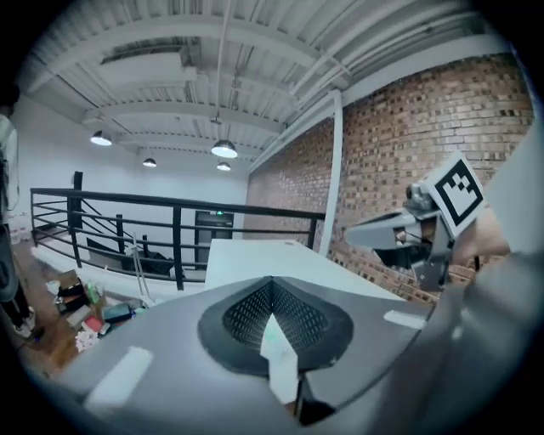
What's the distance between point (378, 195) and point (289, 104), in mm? 2185mm
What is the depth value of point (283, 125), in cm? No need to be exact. 286cm
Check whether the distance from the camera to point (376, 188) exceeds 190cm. no
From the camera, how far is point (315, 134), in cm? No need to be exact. 182cm
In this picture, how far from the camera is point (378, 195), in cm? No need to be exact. 95cm
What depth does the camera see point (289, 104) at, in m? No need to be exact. 1.91m
